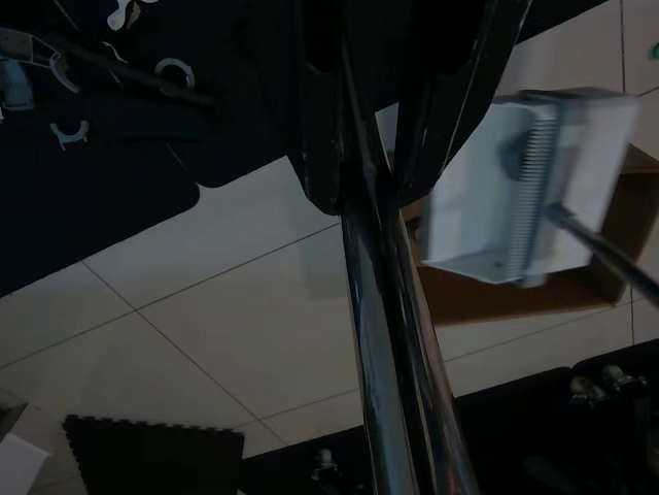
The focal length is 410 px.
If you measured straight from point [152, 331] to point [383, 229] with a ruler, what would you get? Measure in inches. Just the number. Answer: 37.0
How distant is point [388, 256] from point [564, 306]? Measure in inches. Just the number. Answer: 28.7
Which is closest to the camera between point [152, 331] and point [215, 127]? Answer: point [215, 127]
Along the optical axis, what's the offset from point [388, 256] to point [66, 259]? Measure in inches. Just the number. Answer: 27.6
